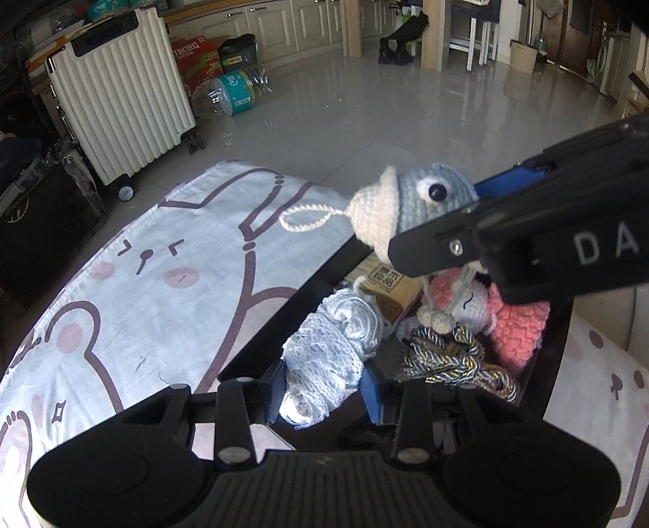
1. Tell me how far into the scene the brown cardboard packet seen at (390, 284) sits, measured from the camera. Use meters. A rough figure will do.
0.23 m.
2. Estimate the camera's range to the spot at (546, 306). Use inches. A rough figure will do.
About 7 in from the camera.
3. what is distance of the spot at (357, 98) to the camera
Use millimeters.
I'd estimate 969 mm.
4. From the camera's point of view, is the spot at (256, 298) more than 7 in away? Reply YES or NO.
YES
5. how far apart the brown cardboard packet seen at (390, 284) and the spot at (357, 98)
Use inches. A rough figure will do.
Roughly 41 in in a straight line.
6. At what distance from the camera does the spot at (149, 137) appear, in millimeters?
Its depth is about 684 mm.
